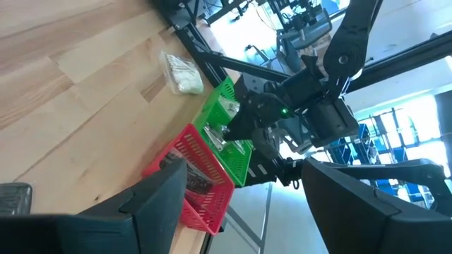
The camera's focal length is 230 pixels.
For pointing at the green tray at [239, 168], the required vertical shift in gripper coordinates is down.
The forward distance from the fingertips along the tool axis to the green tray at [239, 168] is 34.0 cm.
